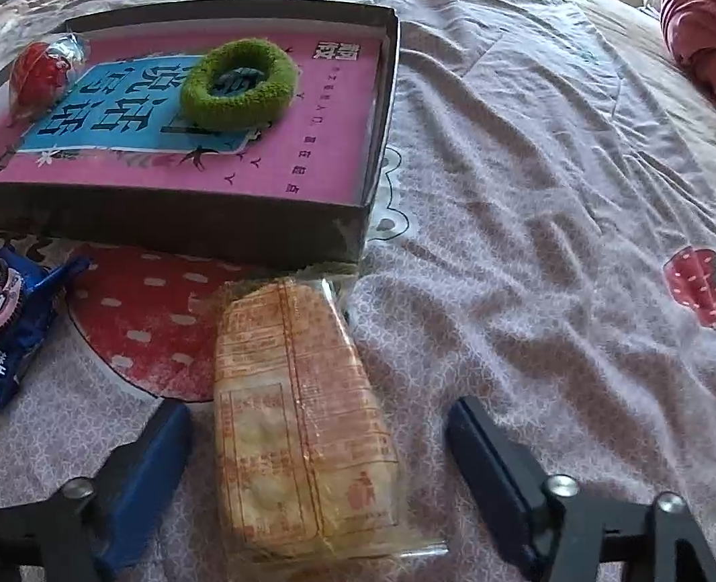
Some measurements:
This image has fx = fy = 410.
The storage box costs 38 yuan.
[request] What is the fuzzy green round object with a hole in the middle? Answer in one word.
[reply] Ring
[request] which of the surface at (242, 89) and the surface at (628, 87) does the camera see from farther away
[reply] The surface at (628, 87).
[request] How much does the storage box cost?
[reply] It costs 38 yuan.
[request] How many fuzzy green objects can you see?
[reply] There is one fuzzy green object.
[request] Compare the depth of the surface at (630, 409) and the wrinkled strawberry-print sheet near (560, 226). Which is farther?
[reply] The wrinkled strawberry-print sheet near (560, 226).
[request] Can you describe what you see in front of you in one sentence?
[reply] I see a piece of bread in a clear printed wrapper between two dark gripper fingers on a wrinkled patterned sheet, with a dark-edged pink box or tray holding a green ring behind it.
